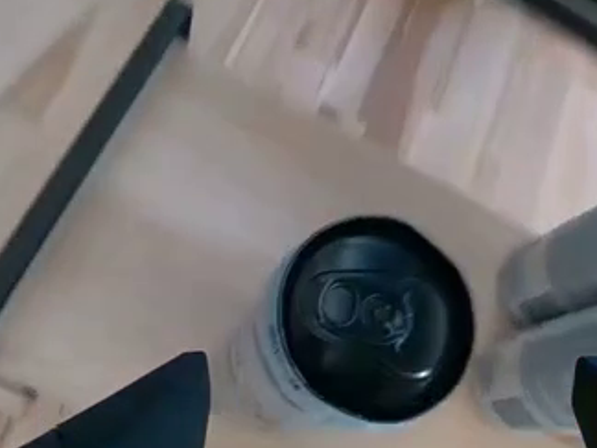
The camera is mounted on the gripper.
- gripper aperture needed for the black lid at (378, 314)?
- approx. 5.2cm
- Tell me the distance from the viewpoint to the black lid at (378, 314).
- approx. 15.4cm
